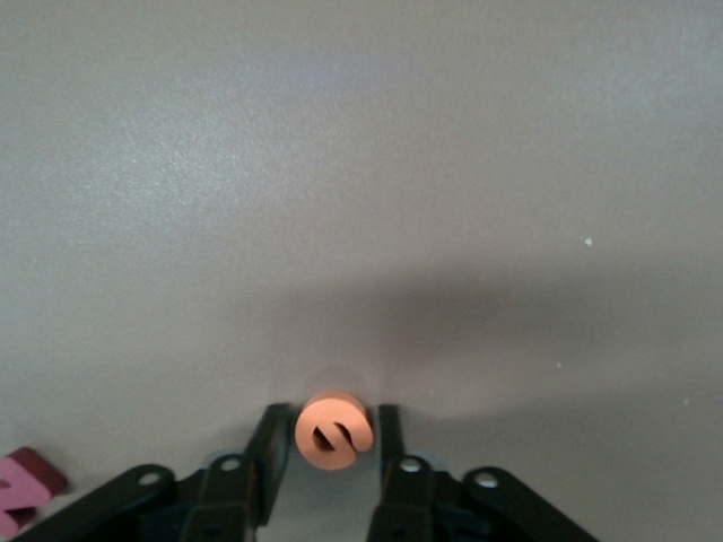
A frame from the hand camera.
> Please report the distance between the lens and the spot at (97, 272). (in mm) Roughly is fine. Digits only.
154
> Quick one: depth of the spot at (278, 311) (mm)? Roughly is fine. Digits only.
155
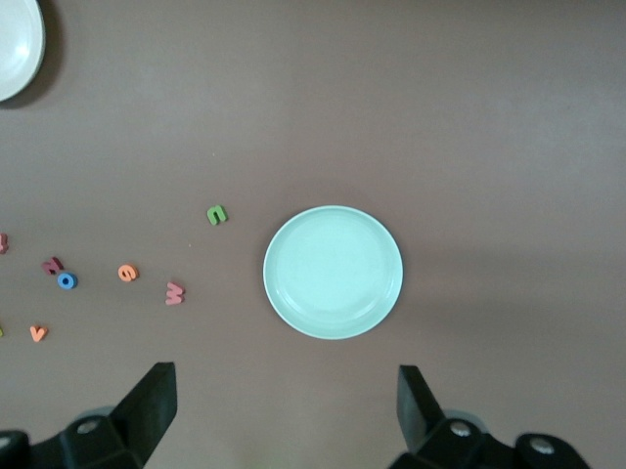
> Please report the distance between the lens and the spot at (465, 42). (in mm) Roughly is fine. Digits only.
493
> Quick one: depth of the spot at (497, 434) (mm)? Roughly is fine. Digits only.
607
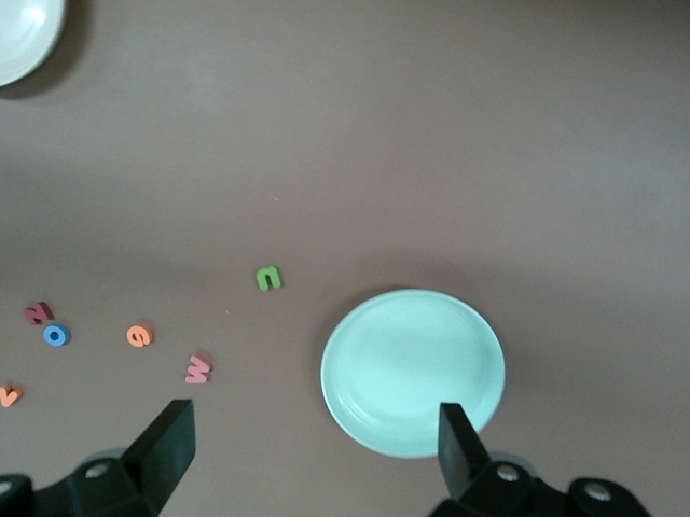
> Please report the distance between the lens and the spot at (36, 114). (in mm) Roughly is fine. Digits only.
432
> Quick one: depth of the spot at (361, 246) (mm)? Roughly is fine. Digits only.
448
